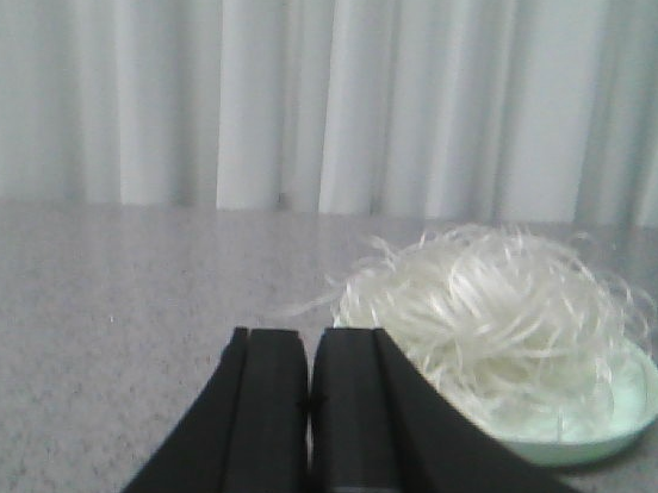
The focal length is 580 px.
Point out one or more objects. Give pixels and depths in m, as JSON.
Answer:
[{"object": "plate", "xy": [633, 415], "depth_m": 0.306}]

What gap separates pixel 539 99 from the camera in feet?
2.31

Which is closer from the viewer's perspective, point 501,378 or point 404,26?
point 501,378

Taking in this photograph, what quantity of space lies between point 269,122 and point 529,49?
31.9 cm

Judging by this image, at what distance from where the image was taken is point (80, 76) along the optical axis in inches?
27.05

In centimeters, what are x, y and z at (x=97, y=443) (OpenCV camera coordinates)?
(-10.9, 9.3, 27.7)

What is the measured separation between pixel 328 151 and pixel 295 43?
133 millimetres

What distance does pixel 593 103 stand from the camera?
69.7cm

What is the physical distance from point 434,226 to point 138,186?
1.170 ft

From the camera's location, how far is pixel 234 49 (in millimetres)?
650

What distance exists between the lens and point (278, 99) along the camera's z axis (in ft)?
2.29

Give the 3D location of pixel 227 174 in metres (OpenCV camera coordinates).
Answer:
(-0.123, -0.087, 0.699)

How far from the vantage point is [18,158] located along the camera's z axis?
0.70 meters

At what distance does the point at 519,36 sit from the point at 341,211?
29.3cm

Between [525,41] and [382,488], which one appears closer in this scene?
[382,488]

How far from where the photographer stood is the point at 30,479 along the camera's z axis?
25.2cm

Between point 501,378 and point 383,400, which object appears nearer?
point 383,400

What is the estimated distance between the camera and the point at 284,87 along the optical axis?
27.51 inches
